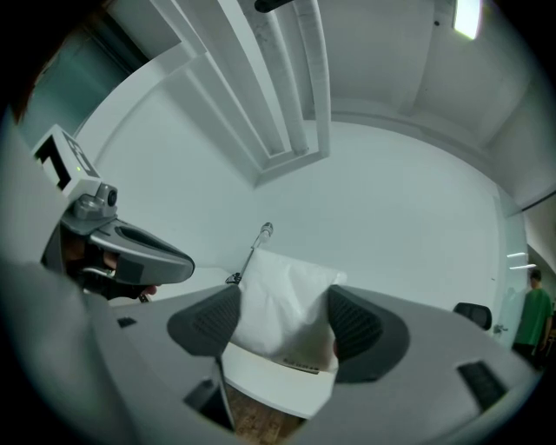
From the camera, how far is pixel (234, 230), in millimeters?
The camera is 995 mm from pixel (234, 230).
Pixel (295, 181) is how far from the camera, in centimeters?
The camera is 100.6 cm from pixel (295, 181).
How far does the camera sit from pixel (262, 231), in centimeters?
I'd say 61.4 cm.
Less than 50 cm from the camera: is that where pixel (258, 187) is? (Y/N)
N
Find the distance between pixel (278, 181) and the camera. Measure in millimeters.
It's roughly 1057 mm from the lens.
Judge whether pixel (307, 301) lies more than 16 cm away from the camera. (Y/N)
N
